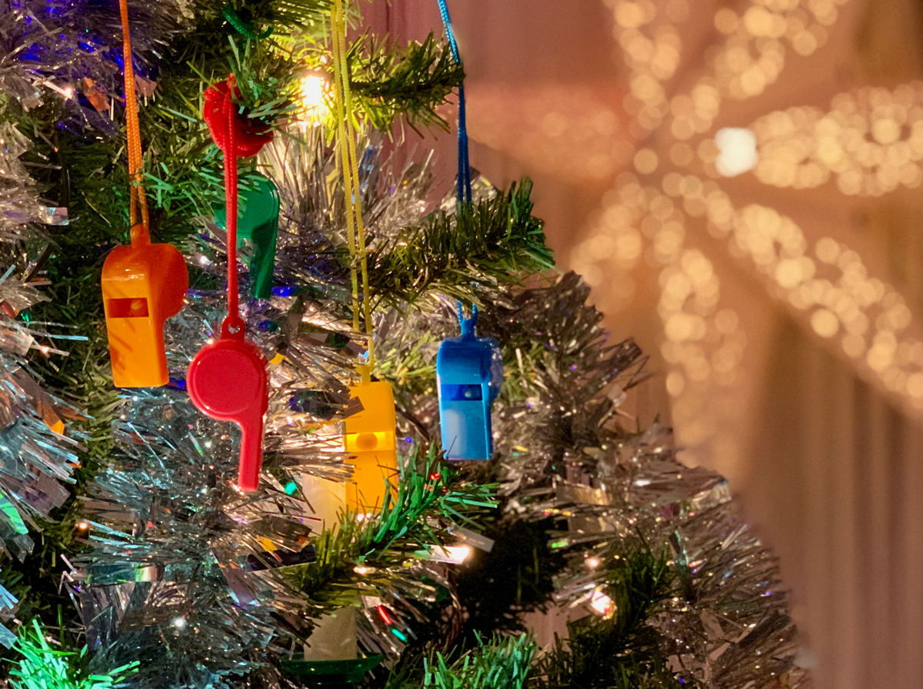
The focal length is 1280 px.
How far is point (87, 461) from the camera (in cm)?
44.2
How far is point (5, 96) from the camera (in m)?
0.390
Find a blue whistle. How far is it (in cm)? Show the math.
Position in the image: (467, 389)
Edge pixels: (467, 458), (474, 306)
Span in pixels = sqrt((474 - 467)^2 + (458 - 306)^2) = 152 px
True span: about 5.6 cm
Depth = focal length * true span / span in pixels = 1280 * 5.6 / 152 = 47.2 cm
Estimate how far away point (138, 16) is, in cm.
40.5
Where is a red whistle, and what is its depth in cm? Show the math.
Position in the image: (234, 392)
Edge pixels: (224, 319), (255, 489)
Span in pixels = sqrt((255 - 224)^2 + (489 - 319)^2) = 173 px
True span: about 5.2 cm
Depth = focal length * true span / span in pixels = 1280 * 5.2 / 173 = 38.5 cm
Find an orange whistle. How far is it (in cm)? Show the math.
Position in the image: (141, 308)
Edge pixels: (135, 387), (144, 230)
Span in pixels = sqrt((144 - 135)^2 + (387 - 230)^2) = 157 px
True span: about 4.8 cm
Depth = focal length * true span / span in pixels = 1280 * 4.8 / 157 = 39.1 cm
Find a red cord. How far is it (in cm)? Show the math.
Position in the image: (231, 146)
Edge pixels: (231, 74), (235, 332)
Span in pixels = sqrt((235 - 231)^2 + (332 - 74)^2) = 258 px
True span: about 7.7 cm
Depth = focal length * true span / span in pixels = 1280 * 7.7 / 258 = 38.2 cm
